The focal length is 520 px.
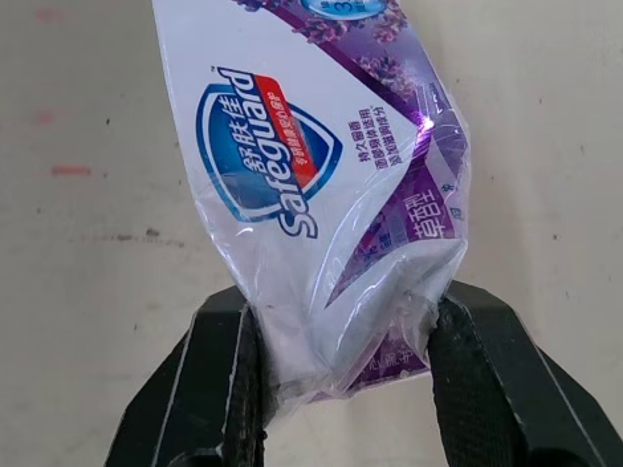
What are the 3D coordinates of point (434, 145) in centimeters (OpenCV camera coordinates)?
(2.4, -1.8, 10.5)

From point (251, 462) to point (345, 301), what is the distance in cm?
2.9

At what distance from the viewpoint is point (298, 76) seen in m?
0.111

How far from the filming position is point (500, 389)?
0.213 feet

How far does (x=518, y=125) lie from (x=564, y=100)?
0.023 m

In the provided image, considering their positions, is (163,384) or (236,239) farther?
(236,239)

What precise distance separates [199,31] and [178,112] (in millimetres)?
24

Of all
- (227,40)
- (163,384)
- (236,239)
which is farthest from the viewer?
(227,40)

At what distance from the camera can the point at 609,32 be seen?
0.675 ft

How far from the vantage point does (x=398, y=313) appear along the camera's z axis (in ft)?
0.290

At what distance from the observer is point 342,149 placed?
102mm

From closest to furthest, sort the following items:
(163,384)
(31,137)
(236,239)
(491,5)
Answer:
(163,384) < (236,239) < (31,137) < (491,5)

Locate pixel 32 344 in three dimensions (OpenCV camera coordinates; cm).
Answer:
(-7.8, 3.1, 13.8)

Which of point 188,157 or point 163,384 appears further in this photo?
point 188,157

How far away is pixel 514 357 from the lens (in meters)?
0.069

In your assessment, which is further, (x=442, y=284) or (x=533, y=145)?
(x=533, y=145)

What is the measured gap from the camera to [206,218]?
0.091 metres

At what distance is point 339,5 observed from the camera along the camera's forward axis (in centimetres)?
12.8

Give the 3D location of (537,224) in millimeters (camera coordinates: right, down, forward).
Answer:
(77, -3, 178)

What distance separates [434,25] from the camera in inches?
7.47

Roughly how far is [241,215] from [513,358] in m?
0.050

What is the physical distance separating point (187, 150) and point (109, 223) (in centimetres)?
6.5

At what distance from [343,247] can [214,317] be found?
0.085 feet
